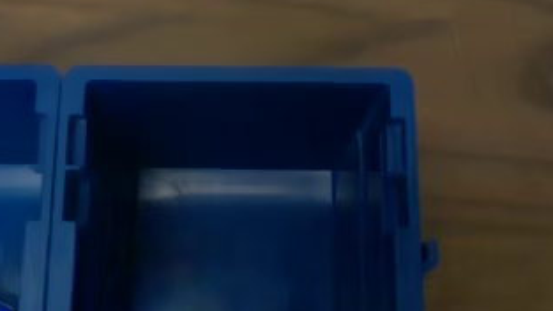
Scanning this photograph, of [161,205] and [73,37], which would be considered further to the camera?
[73,37]

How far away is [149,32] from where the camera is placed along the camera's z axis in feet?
0.867

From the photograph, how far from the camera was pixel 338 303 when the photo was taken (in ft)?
0.735

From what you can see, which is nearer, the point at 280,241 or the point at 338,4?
the point at 280,241

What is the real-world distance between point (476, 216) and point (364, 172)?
0.269 feet

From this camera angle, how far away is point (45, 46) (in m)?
0.258

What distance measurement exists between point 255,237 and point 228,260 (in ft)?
0.048

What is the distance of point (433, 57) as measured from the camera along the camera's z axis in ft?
0.894

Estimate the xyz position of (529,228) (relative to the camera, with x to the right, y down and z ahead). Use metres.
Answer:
(0.106, 0.032, 0.253)

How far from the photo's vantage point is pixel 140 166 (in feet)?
0.779

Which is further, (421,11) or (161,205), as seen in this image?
(421,11)

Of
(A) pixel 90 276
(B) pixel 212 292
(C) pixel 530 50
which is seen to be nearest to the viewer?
(A) pixel 90 276

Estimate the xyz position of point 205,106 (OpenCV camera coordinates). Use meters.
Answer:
(-0.023, -0.016, 0.190)

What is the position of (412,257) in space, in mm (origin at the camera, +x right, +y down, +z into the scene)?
(36, 27, 157)

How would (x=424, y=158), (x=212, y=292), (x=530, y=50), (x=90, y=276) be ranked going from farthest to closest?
1. (x=530, y=50)
2. (x=424, y=158)
3. (x=212, y=292)
4. (x=90, y=276)

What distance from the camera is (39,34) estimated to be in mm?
259

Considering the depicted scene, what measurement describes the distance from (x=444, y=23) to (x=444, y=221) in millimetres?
92

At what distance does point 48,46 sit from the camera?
0.846 ft

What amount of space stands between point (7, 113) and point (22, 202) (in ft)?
0.177

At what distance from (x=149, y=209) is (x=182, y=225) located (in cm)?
1.5

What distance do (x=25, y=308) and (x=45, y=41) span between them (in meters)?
0.148

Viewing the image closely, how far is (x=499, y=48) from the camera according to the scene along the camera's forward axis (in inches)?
10.90

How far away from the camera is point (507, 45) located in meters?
0.278
